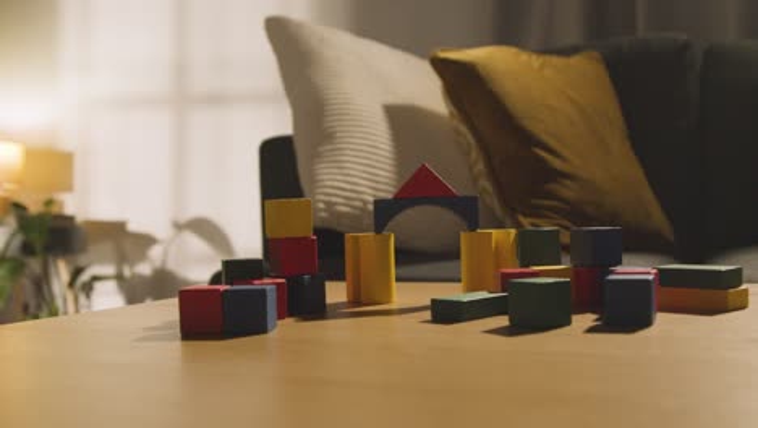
What does the wooden block tower at column 295, row 253 measure lengthwise?
A) 2.4 inches
B) 6.1 inches
C) 3.8 inches
C)
Let me know the length of the black wooden block at column 408, row 203.
A) 1.0 inches
B) 3.5 inches
C) 1.9 inches
B)
How wide is the wooden block tower at column 295, row 253 from the gripper's point of view?
A) 1.7 inches
B) 2.4 inches
A)
